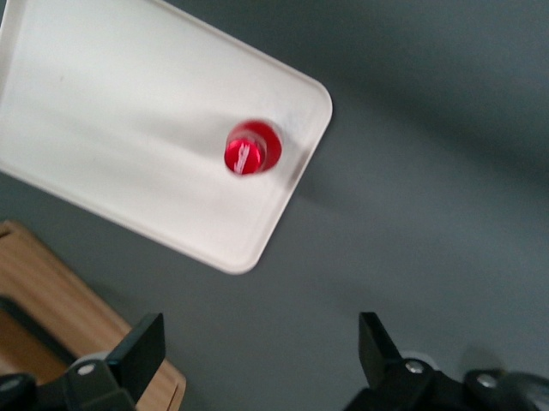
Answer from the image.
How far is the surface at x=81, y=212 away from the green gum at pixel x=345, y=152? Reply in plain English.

I can't spot any green gum.

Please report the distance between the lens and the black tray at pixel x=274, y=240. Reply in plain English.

There isn't a black tray in this view.

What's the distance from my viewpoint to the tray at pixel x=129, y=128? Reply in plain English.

16.0 inches from the camera.

